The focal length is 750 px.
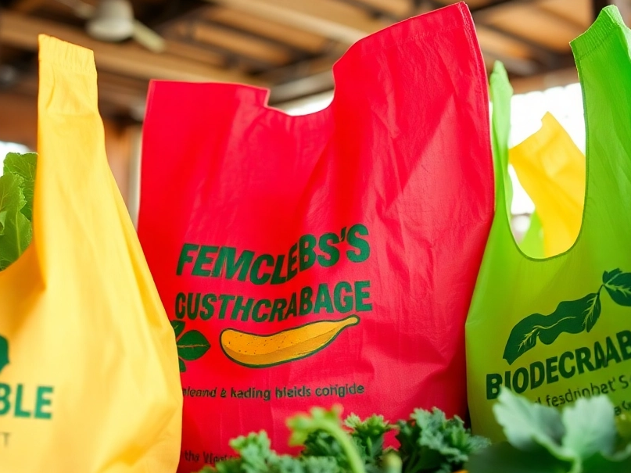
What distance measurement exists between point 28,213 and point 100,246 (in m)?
0.17

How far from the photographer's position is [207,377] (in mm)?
783

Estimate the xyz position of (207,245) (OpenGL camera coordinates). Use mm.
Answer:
(-123, -11, -843)

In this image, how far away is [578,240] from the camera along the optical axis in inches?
28.1

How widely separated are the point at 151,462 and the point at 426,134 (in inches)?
17.4

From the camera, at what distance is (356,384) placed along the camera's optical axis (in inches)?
29.8

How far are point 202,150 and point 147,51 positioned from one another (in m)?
4.75

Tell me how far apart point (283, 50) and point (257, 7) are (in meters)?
1.67

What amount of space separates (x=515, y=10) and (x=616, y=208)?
4519mm

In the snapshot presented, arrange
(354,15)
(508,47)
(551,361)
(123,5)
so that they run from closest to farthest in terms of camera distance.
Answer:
(551,361)
(123,5)
(354,15)
(508,47)

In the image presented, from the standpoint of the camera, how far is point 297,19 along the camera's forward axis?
4235mm

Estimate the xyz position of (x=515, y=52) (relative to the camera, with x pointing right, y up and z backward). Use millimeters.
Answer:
(1464, 1347, -5635)

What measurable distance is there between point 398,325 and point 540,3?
4.45 metres

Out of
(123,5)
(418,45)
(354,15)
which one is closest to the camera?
(418,45)

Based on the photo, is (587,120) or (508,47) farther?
(508,47)

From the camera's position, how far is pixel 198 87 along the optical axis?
0.91 meters

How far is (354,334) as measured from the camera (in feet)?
2.51

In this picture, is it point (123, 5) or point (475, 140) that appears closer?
point (475, 140)

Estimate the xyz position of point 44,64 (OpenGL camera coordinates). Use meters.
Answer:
(-0.23, 0.15, -0.63)

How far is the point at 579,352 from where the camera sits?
683mm

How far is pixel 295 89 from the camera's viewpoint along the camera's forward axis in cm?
591

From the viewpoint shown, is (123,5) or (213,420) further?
(123,5)

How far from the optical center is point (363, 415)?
75 cm
